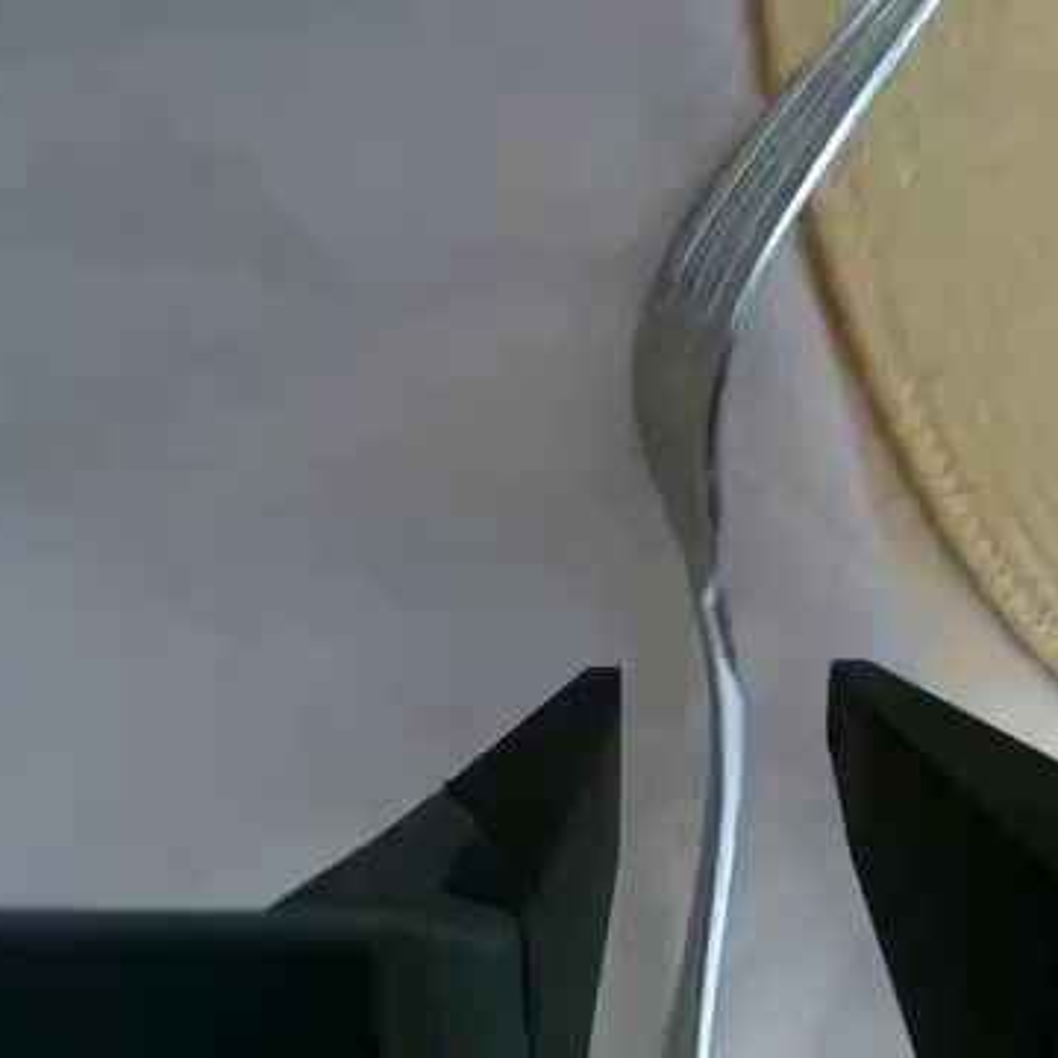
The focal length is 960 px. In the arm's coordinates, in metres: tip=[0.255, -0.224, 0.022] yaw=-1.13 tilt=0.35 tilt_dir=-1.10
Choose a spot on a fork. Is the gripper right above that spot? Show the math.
Fork: pixel (697, 530)
Where the gripper would land: (645, 607)
Gap right in the picture ≈ 0.008 m
Gap up in the picture ≈ 0.010 m
Picture right, in the arm's axes = (cos(yaw), sin(yaw)) = (cos(-1.13), sin(-1.13)) = (0.427, -0.904)
Picture up, in the arm's axes = (-sin(yaw), cos(yaw)) = (0.904, 0.427)
Move = gap right * picture right + gap up * picture up = 0.008 * (0.427, -0.904) + 0.010 * (0.904, 0.427) = (0.012, -0.003) m
Target = tip + move = (0.255, -0.224) + (0.012, -0.003) = (0.267, -0.227) m
Distance to move = sqrt(0.012^2 + (-0.003)^2) = 0.012 m
Lined up (within 0.02 m)? 0.012 < 0.02, so yes
